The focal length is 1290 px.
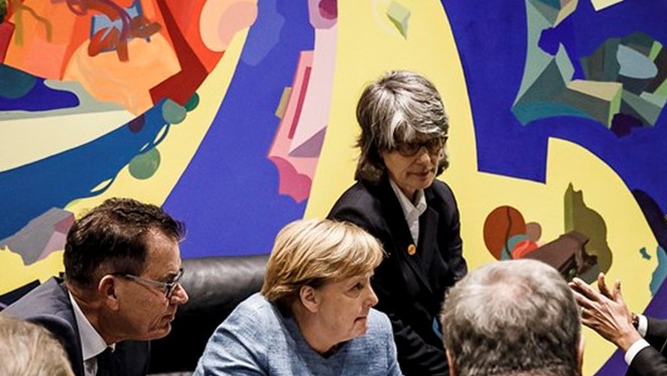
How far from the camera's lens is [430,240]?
4.42 metres

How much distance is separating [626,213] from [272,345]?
220cm

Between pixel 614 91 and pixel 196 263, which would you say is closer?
pixel 196 263

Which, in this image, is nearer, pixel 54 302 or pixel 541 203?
pixel 54 302

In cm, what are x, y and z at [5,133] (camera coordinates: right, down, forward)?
(-107, -18, 436)

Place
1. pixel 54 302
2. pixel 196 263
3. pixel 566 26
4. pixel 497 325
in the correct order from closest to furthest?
1. pixel 497 325
2. pixel 54 302
3. pixel 196 263
4. pixel 566 26

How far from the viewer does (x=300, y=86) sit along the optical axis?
470 cm

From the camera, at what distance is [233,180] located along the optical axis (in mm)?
4646

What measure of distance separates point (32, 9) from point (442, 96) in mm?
1519

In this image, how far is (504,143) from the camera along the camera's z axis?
499 centimetres

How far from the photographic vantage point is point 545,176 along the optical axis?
5067 millimetres

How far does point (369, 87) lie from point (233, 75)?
0.49m

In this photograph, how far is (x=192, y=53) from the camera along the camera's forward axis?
4.57 meters

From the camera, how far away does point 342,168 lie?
4.77 metres

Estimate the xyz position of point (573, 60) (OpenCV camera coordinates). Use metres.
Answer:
(0.94, -0.50, 5.06)

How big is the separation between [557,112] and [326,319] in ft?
6.22

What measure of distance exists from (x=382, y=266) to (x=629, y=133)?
4.77 feet

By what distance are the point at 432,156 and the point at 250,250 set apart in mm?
792

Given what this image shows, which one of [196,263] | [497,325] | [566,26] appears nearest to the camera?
[497,325]

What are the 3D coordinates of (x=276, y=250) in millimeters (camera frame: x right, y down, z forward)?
(-155, 171, 3563)

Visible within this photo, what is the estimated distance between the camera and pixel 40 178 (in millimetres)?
4412

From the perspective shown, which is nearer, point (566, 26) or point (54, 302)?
point (54, 302)

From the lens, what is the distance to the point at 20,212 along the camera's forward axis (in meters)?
4.39
